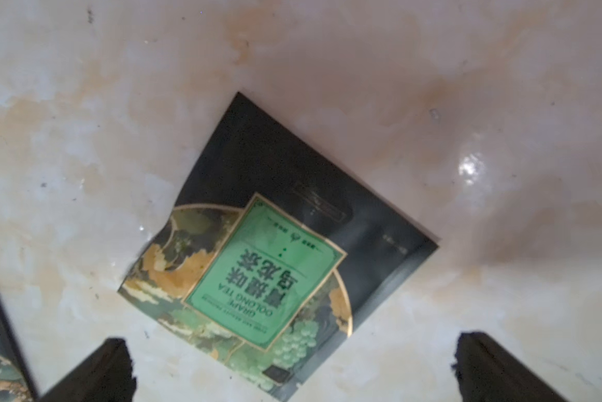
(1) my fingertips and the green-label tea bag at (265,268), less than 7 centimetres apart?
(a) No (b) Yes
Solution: b
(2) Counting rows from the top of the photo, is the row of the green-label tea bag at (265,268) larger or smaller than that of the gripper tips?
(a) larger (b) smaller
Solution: b
